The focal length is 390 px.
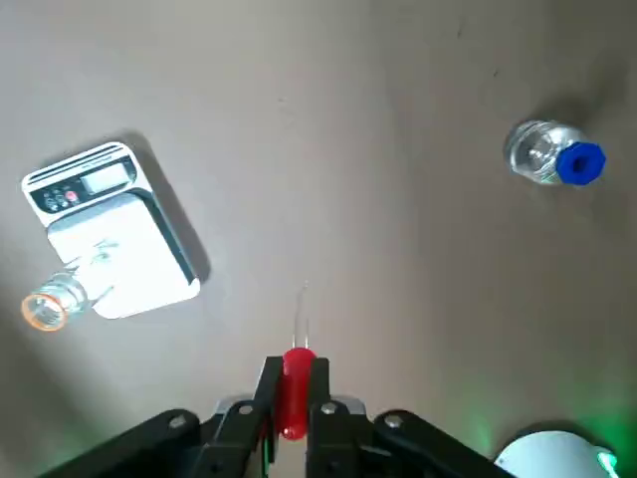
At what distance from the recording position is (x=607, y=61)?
1.250ft

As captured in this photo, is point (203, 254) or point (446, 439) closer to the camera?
point (446, 439)

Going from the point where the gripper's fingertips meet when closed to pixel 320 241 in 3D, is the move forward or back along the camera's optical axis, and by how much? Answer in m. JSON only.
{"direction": "forward", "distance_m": 0.315}

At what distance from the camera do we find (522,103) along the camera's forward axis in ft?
1.311

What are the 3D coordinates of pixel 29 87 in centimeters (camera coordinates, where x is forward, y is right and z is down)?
(41.8, -31.7, -16.8)

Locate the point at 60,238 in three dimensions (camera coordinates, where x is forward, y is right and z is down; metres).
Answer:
(0.454, -0.308, -0.003)

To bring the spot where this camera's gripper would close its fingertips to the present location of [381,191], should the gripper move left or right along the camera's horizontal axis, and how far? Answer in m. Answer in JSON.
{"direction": "right", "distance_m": 0.080}

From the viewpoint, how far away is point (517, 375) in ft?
1.748

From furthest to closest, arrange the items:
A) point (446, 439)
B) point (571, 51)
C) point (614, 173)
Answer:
point (614, 173), point (571, 51), point (446, 439)

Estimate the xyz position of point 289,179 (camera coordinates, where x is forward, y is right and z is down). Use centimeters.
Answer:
(44.3, -3.5, -7.0)

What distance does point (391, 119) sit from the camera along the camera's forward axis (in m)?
0.413

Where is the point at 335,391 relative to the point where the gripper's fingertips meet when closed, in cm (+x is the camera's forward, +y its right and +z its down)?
(40.4, 3.2, 16.5)

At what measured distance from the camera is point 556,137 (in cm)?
34.9

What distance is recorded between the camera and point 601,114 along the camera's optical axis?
15.74 inches

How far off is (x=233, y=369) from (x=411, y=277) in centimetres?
28.7

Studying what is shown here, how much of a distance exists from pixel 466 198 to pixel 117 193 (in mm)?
398

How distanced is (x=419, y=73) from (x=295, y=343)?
1.200 ft

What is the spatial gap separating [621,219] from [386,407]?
38.9 cm

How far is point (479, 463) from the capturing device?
0.278 ft

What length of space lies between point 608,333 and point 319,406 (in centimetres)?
54.9

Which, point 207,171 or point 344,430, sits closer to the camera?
point 344,430

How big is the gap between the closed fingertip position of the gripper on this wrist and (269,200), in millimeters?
320

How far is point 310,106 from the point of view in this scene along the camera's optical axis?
1.351 ft

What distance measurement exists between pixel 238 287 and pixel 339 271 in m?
0.134

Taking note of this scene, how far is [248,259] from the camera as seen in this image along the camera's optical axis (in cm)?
48.5

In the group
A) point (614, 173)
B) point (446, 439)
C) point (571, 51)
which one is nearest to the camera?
point (446, 439)
